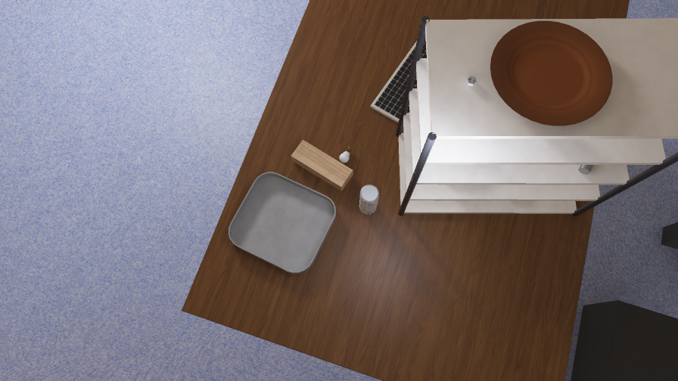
The image puts the plate at [551, 72] at a depth of 0.91 m.
The depth of the block at [321, 165] is 1.42 m.
Comparing how far the surface at [601, 172] and the tray at [282, 222] are from the camera, the farther is the tray at [282, 222].
Taking depth into account, the plate at [551, 72] and the surface at [601, 172] are 0.37 m apart.
Weighing the surface at [539, 150] against the can at [368, 199] for camera distance, the nearer is the surface at [539, 150].
Out of the surface at [430, 193] and the surface at [124, 267], the one further from the camera is the surface at [124, 267].
